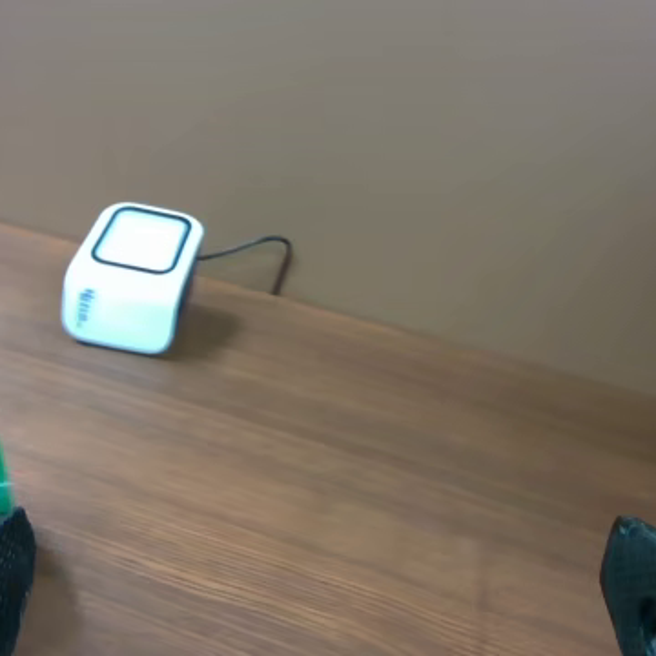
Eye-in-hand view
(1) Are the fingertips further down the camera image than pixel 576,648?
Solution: No.
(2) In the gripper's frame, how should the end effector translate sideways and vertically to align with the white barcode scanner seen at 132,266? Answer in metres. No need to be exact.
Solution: You'd move 0.15 meters left and 0.08 meters down.
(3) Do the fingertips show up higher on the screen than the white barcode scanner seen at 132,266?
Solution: No.
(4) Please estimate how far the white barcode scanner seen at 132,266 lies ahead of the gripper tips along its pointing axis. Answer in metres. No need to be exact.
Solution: Close to 0.38 meters.
